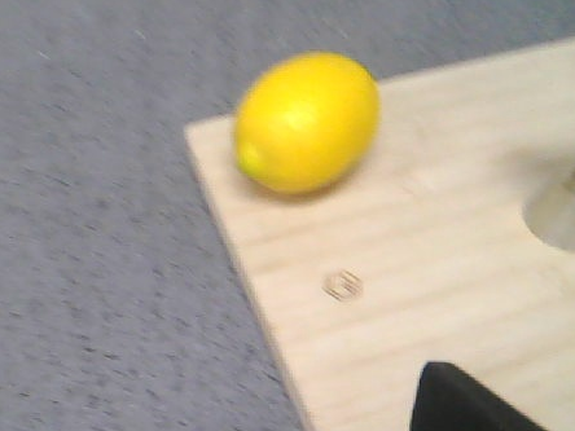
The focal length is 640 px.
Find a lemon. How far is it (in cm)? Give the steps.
Position in the image: (307, 115)
Opposite edges: (235, 122), (377, 122)
Span in pixels = 377 − 235 = 142 px
Physical span ≈ 6.9 cm
Distance = focal length × physical span / span in pixels = 640 × 6.9 / 142 = 31.1 cm
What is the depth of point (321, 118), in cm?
29.4
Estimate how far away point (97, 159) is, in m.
0.38
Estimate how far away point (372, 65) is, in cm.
43.6
